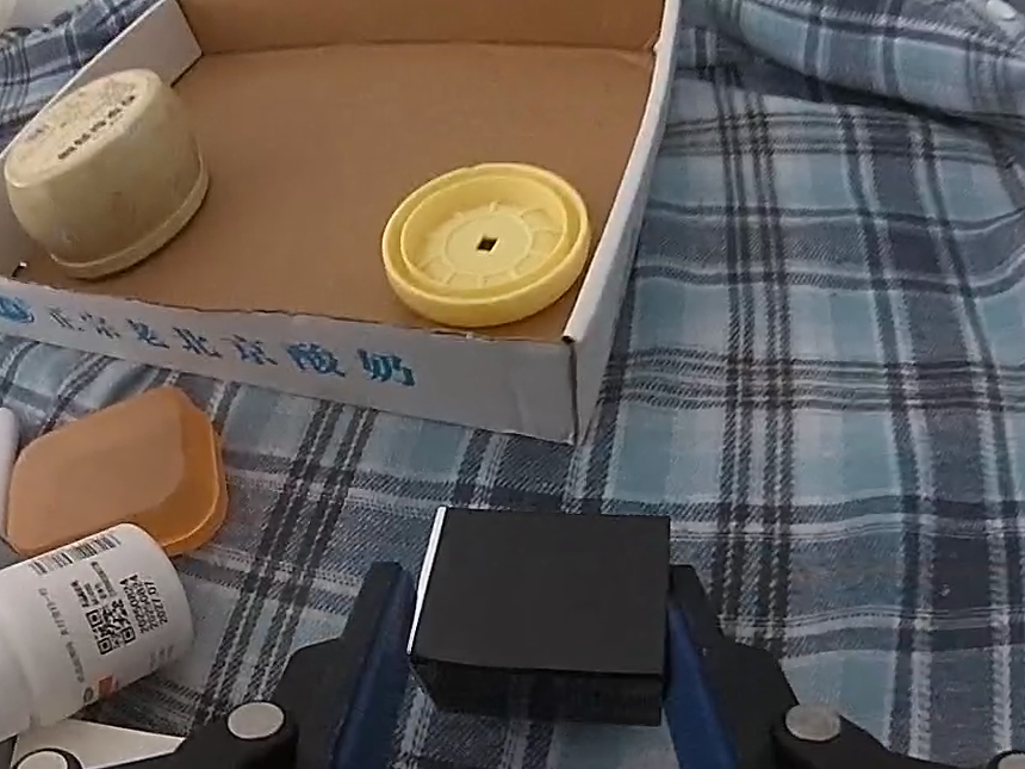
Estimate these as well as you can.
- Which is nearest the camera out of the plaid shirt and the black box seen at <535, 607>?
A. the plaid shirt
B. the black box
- B
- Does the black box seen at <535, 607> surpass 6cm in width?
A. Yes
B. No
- B
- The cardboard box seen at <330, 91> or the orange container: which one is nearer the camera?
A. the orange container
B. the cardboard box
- A
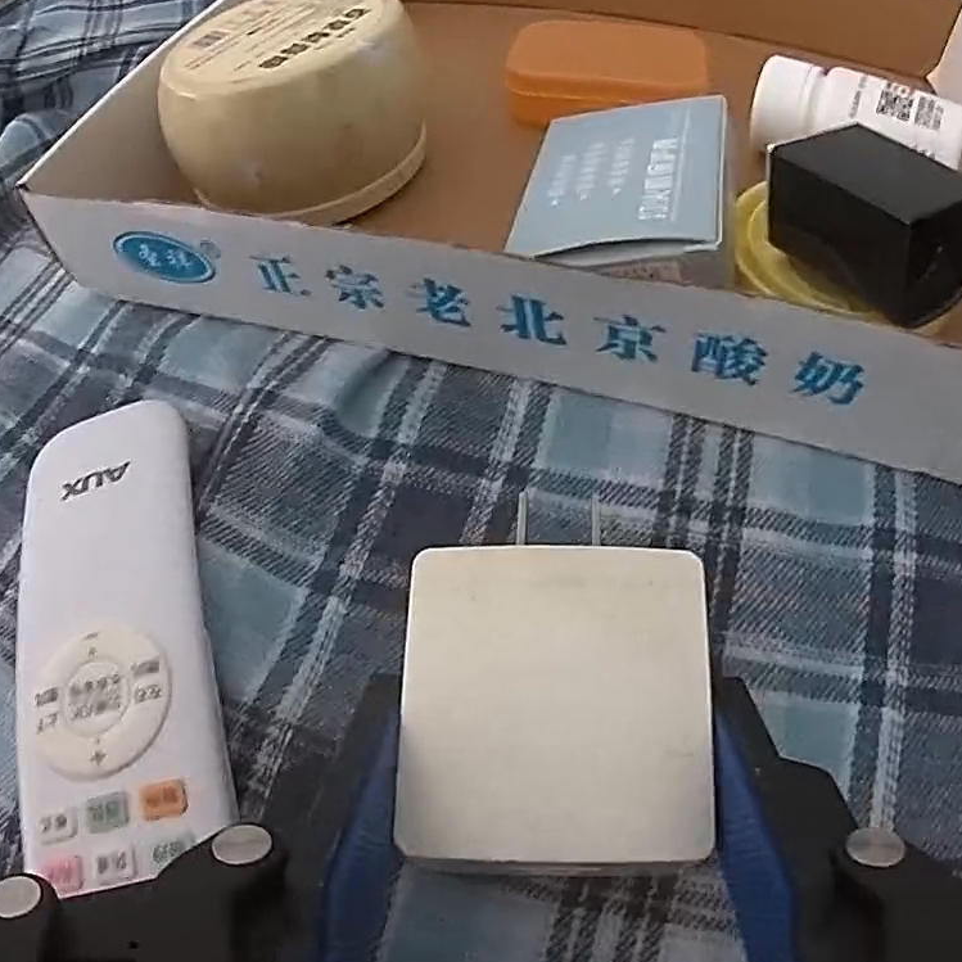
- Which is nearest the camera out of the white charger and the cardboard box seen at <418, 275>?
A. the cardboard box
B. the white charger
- B
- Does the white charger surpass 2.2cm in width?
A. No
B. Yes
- B
